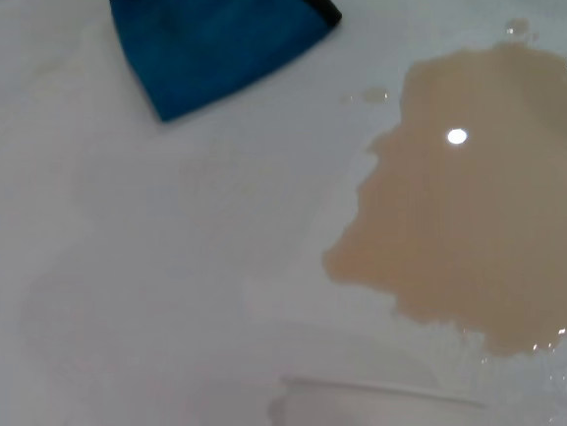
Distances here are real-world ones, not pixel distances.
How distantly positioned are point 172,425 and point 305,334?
72 mm

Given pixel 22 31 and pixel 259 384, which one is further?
pixel 22 31

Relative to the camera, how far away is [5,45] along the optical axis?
15.89 inches

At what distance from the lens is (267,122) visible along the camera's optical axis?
33.6 cm

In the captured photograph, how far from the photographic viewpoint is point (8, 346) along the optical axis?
0.302 m

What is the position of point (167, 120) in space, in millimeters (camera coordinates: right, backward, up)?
(-67, -346, 54)

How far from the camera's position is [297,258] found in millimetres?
296

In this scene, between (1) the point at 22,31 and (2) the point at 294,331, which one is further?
(1) the point at 22,31

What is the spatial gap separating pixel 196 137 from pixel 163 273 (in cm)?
8.3

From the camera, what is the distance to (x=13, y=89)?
1.262ft

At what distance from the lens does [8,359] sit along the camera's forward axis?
299mm

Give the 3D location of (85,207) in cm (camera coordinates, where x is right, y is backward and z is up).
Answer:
(-11.1, -33.4, 0.3)

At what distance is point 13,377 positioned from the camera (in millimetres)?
293

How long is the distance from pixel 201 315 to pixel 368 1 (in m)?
0.210

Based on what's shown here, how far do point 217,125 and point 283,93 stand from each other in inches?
1.64

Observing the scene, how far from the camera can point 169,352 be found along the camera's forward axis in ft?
0.935

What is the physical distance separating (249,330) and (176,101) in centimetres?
14.5

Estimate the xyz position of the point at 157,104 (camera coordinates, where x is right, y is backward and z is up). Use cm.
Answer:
(-7.4, -35.2, 6.4)

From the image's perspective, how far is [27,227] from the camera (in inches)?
13.23

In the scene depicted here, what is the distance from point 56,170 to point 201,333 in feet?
0.459
